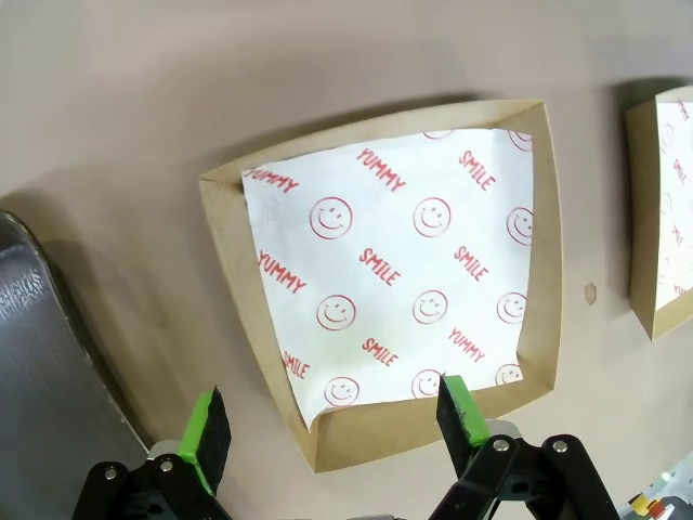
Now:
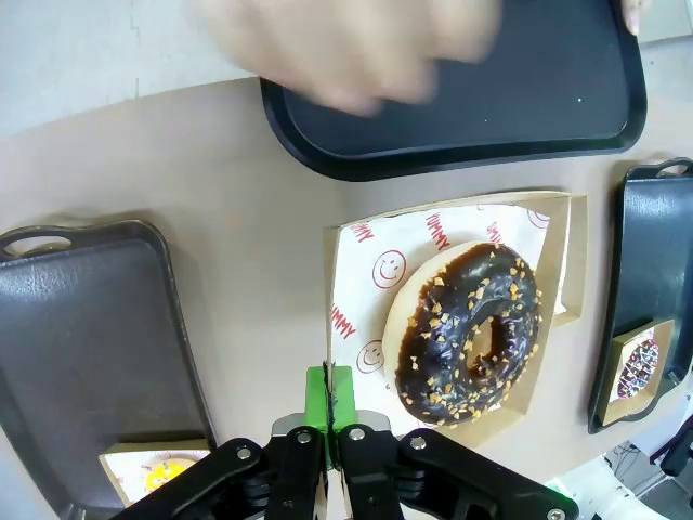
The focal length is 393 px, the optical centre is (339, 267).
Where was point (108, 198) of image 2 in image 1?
out of view
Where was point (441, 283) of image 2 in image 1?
moved
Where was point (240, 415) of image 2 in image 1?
[258, 500]
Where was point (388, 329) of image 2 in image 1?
moved
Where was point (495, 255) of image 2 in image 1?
moved
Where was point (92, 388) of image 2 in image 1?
[37, 474]
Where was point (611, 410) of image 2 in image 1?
out of view
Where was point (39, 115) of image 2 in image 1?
out of view
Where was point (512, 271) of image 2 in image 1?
moved
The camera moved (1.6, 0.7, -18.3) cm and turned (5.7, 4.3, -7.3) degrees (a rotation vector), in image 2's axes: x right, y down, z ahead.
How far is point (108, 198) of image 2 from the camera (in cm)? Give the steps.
Match in image 1: out of view, so can't triangulate
Depth by eye ≈ 30.4 cm
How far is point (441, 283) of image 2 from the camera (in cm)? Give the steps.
Match in image 1: it moved, so can't triangulate
Depth by eye ≈ 15.4 cm
